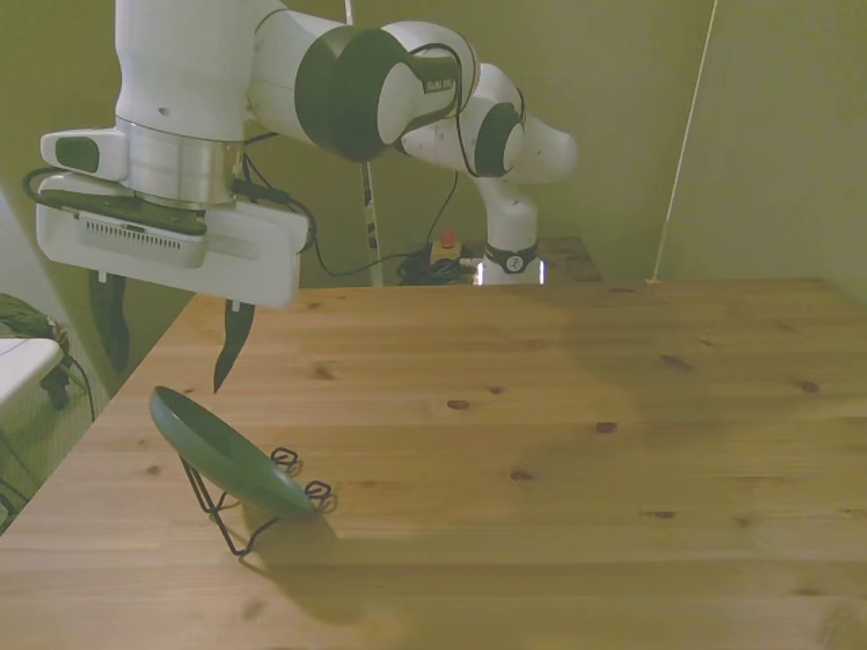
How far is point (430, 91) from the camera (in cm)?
47.8
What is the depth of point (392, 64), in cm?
38.8
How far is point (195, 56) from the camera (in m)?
0.34
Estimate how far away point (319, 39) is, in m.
0.38
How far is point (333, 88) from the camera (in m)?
0.37
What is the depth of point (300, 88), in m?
0.39
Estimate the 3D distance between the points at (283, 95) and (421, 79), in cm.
12.3
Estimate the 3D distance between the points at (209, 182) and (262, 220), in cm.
4.5
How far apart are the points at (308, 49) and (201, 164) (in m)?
0.11
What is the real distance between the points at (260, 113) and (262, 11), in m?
0.07
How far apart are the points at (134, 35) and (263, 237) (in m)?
0.15
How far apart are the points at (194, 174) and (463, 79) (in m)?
0.39
